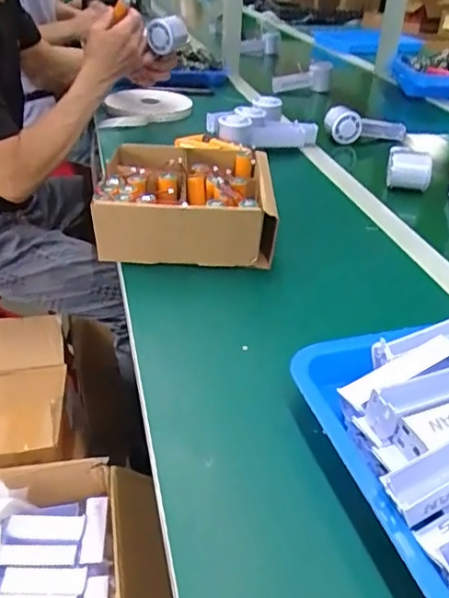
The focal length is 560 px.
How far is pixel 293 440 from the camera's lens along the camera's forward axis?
728mm

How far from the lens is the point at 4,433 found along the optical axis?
955 mm

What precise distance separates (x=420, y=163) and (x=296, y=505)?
0.547 meters

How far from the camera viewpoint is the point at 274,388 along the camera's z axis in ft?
2.372

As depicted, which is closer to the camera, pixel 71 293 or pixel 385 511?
pixel 385 511

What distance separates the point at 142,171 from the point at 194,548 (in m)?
0.523

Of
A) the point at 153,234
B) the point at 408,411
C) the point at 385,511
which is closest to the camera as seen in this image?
the point at 385,511

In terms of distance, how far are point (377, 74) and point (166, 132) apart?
840 mm

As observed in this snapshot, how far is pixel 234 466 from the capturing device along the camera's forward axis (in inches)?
29.50

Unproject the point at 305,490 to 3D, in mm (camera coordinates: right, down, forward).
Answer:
(108, 255, 737)

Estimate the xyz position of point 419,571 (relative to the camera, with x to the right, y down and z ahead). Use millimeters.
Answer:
(117, 163, 332)

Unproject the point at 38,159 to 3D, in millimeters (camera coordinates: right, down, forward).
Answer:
(-334, -250, 995)

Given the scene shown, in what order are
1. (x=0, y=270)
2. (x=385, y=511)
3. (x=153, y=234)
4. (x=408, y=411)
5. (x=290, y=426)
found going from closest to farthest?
(x=385, y=511), (x=408, y=411), (x=153, y=234), (x=290, y=426), (x=0, y=270)

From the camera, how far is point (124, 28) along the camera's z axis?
3.499 ft

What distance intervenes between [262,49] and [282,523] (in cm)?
177.7

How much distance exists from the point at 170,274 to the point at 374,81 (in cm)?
134.5

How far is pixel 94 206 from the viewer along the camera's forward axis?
0.590 metres

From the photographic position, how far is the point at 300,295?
2.176ft

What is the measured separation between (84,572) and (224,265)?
0.437m

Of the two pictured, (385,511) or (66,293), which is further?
(66,293)

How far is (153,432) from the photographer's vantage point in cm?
73.2

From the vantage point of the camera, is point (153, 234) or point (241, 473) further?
point (241, 473)

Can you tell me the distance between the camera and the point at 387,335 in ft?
1.593
